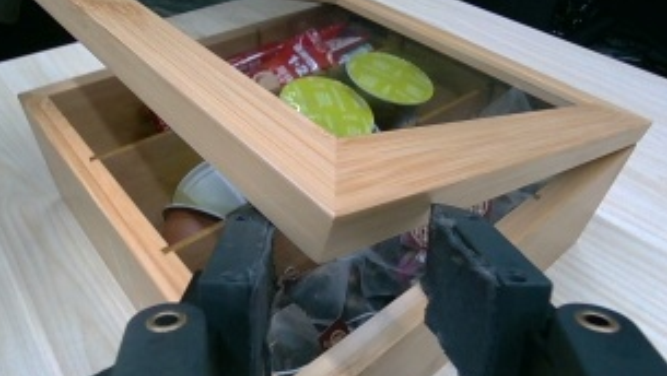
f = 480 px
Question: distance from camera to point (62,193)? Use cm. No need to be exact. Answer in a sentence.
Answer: The estimated depth of point (62,193) from the camera is 28 cm.

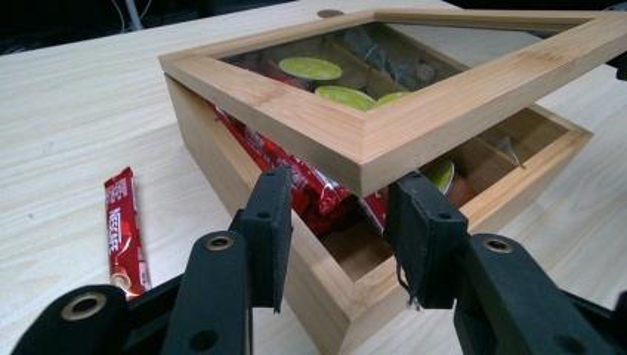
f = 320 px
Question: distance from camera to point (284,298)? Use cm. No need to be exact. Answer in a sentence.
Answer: The estimated depth of point (284,298) from the camera is 21 cm.

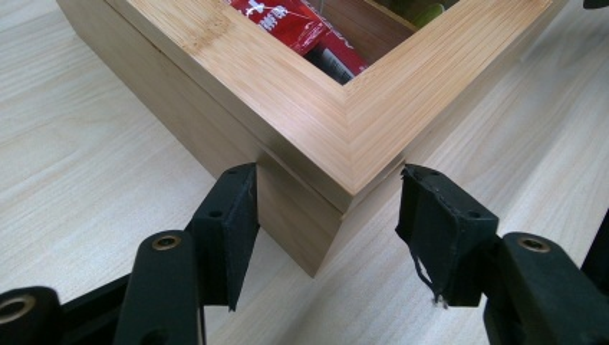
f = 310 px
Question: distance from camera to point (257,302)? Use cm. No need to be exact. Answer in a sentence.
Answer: The estimated depth of point (257,302) from the camera is 14 cm.

